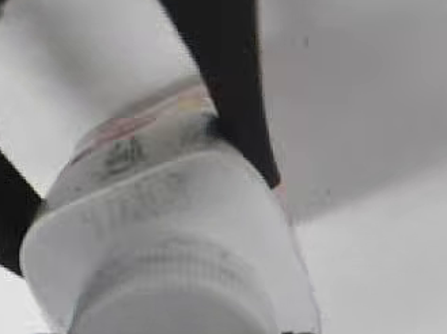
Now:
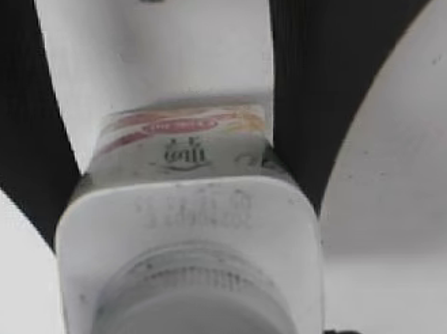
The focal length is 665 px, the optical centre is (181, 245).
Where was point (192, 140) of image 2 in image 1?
[133, 138]
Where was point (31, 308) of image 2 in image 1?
out of view
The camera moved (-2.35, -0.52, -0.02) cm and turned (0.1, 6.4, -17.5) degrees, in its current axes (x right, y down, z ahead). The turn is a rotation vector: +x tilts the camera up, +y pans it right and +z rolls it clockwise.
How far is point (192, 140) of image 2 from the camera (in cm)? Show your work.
Same point in image 1: (133, 138)
Lens distortion: small
With the camera's turn undone = (133, 138) rotated by (-0.1, -6.4, 17.5) degrees = (93, 117)
Parallax in x = 93 - 192 = -99 px
Pixels from centre = 93 - 181 = -88 px
Depth = (focal length · move right - pixels from centre · move ahead) / parallax = (665 · (-2.35) - (-88) · (-0.02)) / (-99) = (-1562.75 - 1.76) / (-99) = -1564.51 / (-99) = 15.8 cm
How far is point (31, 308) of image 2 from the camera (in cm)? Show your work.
Same point in image 1: out of view, so can't triangulate
Depth by eye ≈ 25.0 cm
